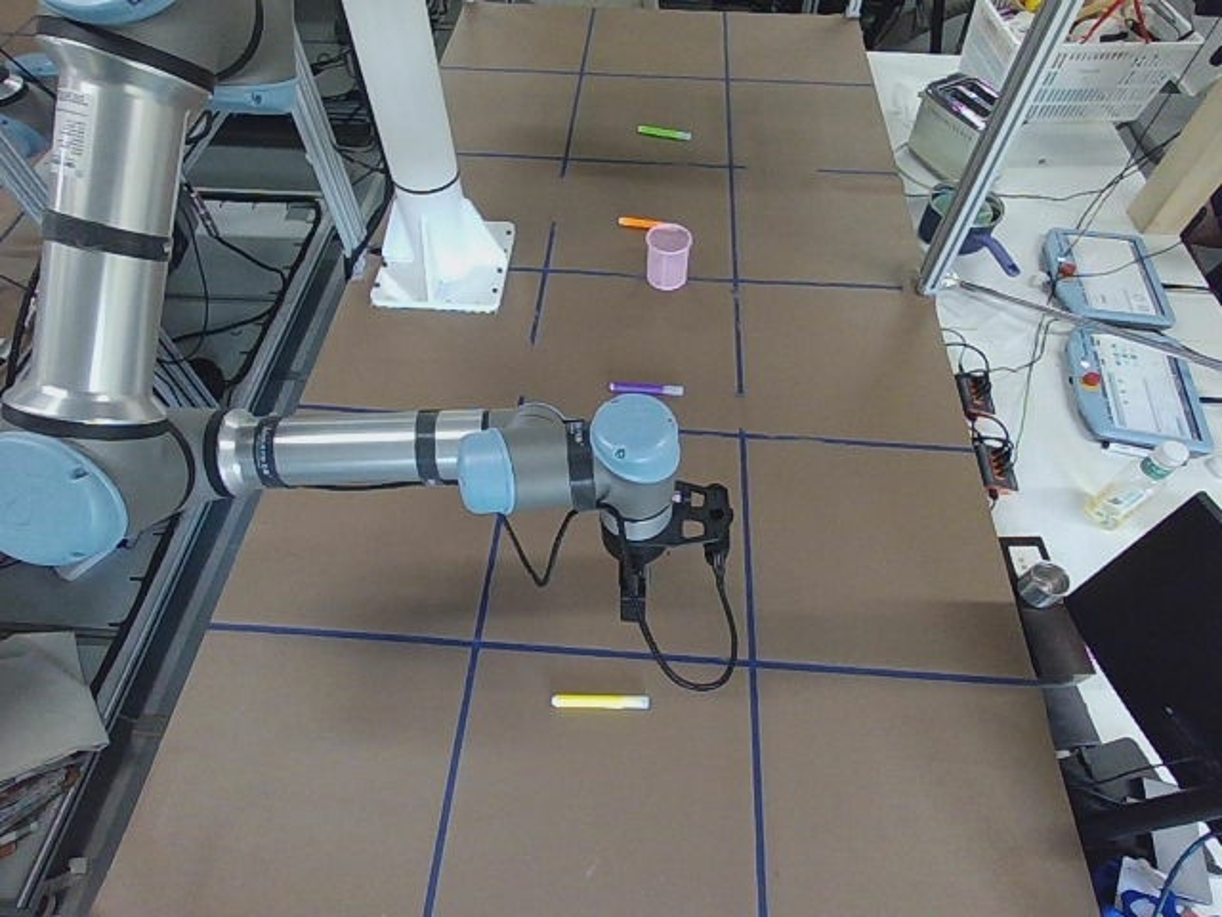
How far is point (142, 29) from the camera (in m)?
0.512
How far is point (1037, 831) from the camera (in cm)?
88.7
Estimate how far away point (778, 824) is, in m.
0.891
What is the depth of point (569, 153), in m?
1.730
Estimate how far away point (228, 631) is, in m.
1.035
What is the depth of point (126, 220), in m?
0.556
